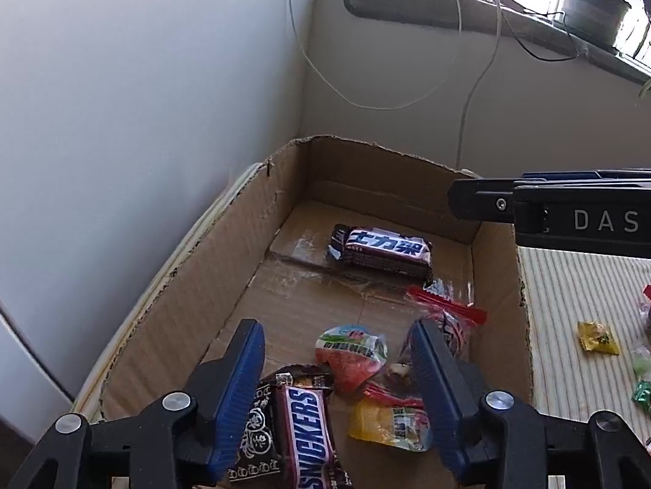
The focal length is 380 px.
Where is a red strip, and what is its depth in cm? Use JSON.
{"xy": [465, 312], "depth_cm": 22.5}
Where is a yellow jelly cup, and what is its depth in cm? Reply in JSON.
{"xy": [392, 429], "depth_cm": 16.1}
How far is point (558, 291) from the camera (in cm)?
29.0
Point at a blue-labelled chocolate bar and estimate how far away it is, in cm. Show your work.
Position in the image: (384, 250)
Endpoints: (329, 238), (431, 263)
Size in pixels = sqrt((431 - 329)**2 + (263 - 238)**2) = 105 px
True size ~ 7.3 cm
Distance from the camera = focal length * true size / size in pixels = 380 * 7.3 / 105 = 26.4 cm
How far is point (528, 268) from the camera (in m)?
0.306
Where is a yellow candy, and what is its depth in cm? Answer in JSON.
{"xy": [597, 337], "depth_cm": 24.3}
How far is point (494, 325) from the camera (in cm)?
21.2
